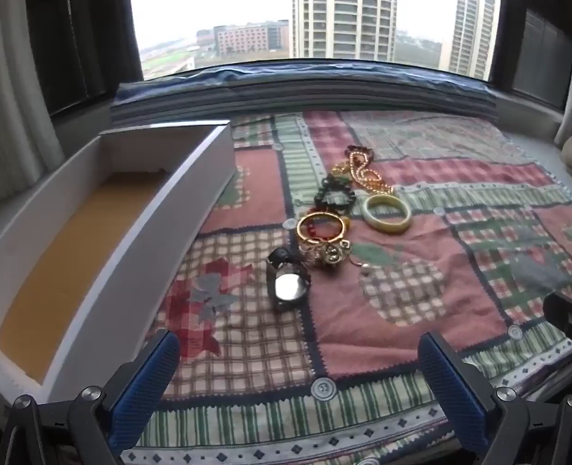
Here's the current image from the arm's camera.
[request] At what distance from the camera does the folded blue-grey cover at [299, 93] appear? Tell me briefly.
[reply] 69.5 centimeters.
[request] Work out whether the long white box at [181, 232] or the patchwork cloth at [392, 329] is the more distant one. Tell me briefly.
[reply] The long white box is the farther one.
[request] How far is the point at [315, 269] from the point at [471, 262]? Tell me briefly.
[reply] The distance is about 22.5 centimeters.
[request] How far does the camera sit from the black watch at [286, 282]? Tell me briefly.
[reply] The camera is 32.6 centimeters from the black watch at [286, 282].
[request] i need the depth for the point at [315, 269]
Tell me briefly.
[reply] Roughly 34.8 centimeters.
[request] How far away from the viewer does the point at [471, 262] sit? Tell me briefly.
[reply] Around 33.9 centimeters.
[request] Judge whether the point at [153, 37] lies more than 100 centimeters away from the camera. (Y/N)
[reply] N
